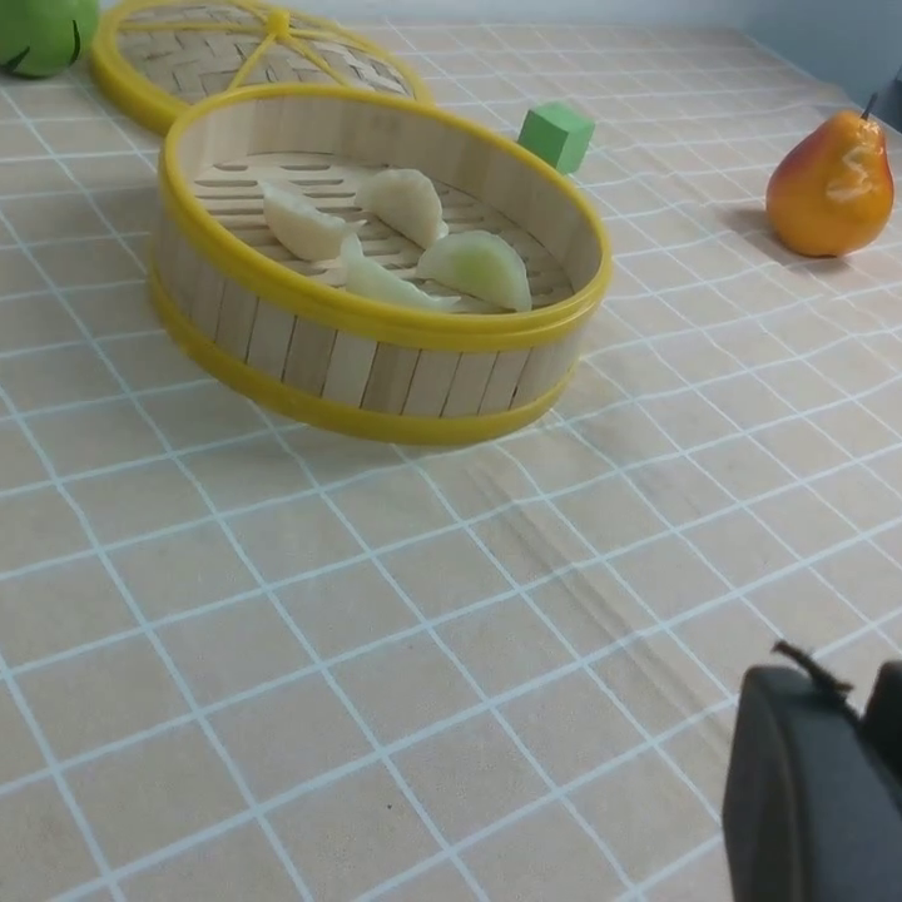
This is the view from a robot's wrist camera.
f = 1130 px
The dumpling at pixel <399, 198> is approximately 3.1cm in width.
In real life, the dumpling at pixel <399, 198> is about 4.9cm long.
